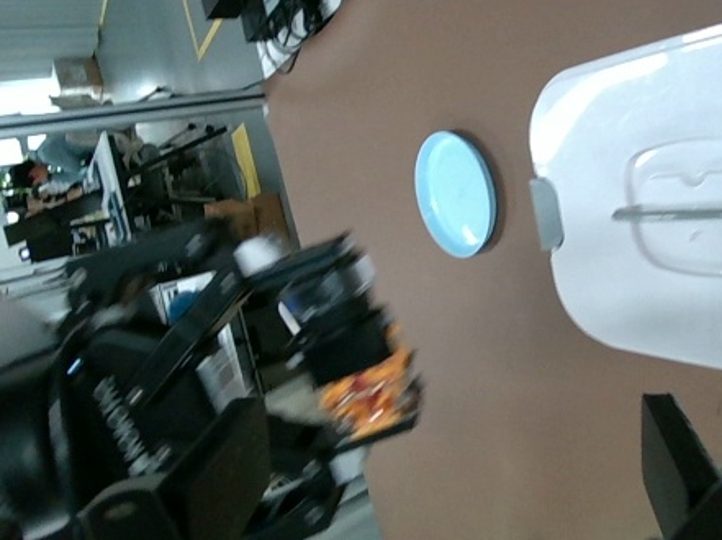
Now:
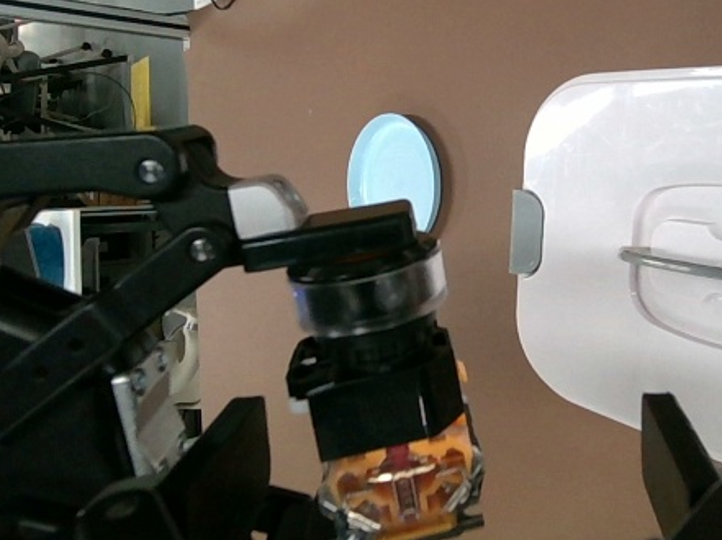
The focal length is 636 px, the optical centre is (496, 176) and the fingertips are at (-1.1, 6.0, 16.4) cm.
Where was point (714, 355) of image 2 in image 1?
[708, 284]
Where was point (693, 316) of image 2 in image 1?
[685, 255]
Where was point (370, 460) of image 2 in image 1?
[344, 384]
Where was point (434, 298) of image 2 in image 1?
[366, 284]
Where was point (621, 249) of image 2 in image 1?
[617, 211]
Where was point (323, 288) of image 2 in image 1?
[302, 292]
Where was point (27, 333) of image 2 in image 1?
[148, 347]
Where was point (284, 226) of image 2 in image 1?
[269, 262]
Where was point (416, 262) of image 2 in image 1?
[350, 265]
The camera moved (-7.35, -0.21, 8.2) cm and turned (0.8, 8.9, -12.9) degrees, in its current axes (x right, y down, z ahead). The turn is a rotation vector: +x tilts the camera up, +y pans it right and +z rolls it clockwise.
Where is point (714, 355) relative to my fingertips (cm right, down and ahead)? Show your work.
Same point in image 1: (708, 284)
Lens distortion: small
Without the rotation = (708, 284) rotated by (-0.8, -8.9, 12.9) degrees = (575, 322)
Disparity in x = 575 - 714 = -139 px
Pixels from centre = 575 - 496 = 79 px
Depth = (focal length · move right - pixels from centre · move ahead) / disparity = (636 · (-7.35) - 79 · 8.2) / (-139) = (-4674.6 - 647.8) / (-139) = -5322.4 / (-139) = 38.3 cm
Right of the camera = (x - centre x) · depth / focal length = (714 - 496) · 38.3 / 636 = 13.1 cm
Down from the camera = (y - centre y) · depth / focal length = (355 - 176) · 38.3 / 636 = 10.8 cm
Offset = (right, down, depth) - fingertips = (13.1, 10.8, 38.3) - (-1.1, 6.0, 16.4) = (14.2, 4.8, 21.9) cm
If I closed now, would that point be between the fingertips? no
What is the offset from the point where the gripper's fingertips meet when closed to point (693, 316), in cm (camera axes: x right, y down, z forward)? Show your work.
Same point in image 1: (685, 255)
Lens distortion: small
Without the rotation = (685, 255) rotated by (-0.8, -8.9, 12.9) degrees = (560, 290)
Disparity in x = 560 - 693 = -133 px
Pixels from centre = 560 - 496 = 64 px
Depth = (focal length · move right - pixels from centre · move ahead) / disparity = (636 · (-7.35) - 64 · 8.2) / (-133) = (-4674.6 - 524.8) / (-133) = -5199.4 / (-133) = 39.1 cm
Right of the camera = (x - centre x) · depth / focal length = (693 - 496) · 39.1 / 636 = 12.1 cm
Down from the camera = (y - centre y) · depth / focal length = (316 - 176) · 39.1 / 636 = 8.6 cm
Offset = (right, down, depth) - fingertips = (12.1, 8.6, 39.1) - (-1.1, 6.0, 16.4) = (13.2, 2.6, 22.7) cm
If I closed now, would that point be between the fingertips? no
